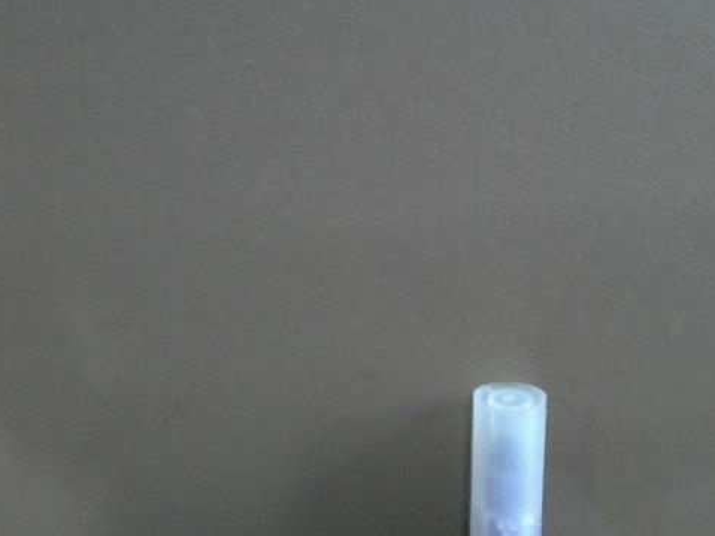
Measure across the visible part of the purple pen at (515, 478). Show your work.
Real span ~ 1.5 cm
Edges: (472, 477), (542, 479)
Span in pixels = sqrt((542 - 472)**2 + (479 - 477)**2) = 70 px
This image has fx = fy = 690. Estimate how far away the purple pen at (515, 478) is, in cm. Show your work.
Depth = focal length * real span / span in pixels = 690 * 1.5 / 70 = 14.8 cm
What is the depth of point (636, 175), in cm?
14.9
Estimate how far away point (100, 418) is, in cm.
15.4
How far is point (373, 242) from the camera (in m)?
0.150
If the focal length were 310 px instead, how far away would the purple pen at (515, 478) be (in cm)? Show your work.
Depth = focal length * real span / span in pixels = 310 * 1.5 / 70 = 6.6 cm
